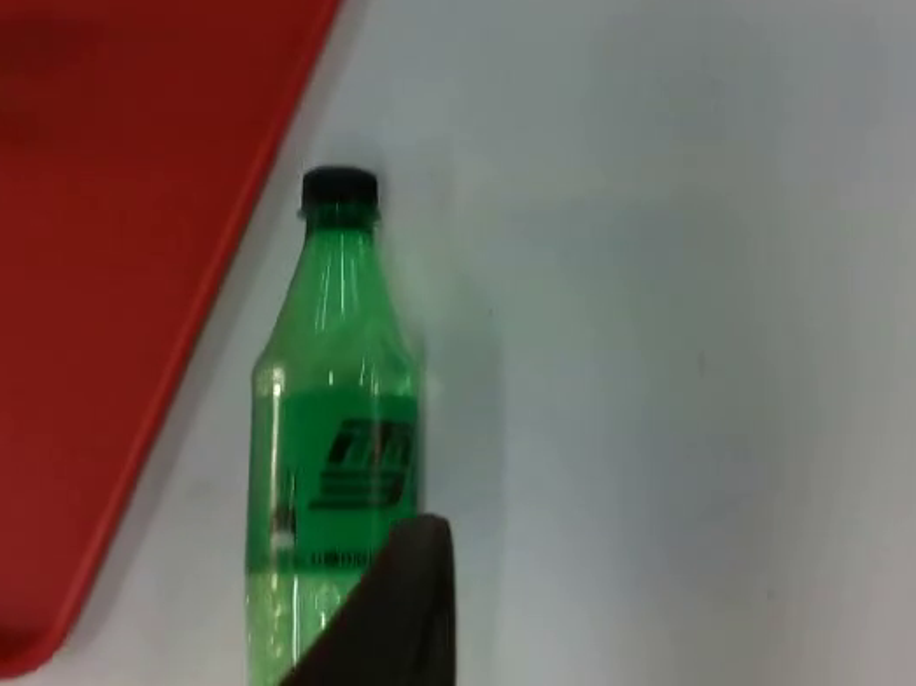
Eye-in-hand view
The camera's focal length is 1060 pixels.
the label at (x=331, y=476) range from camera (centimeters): 36.3
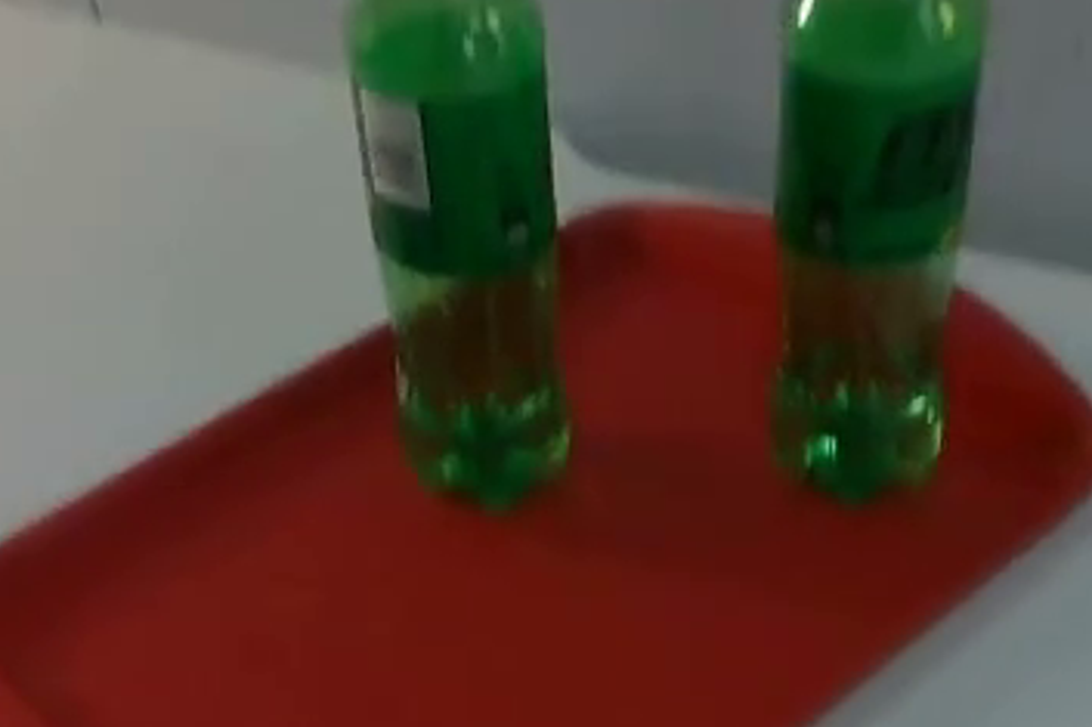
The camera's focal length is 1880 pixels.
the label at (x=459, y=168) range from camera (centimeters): 57.6
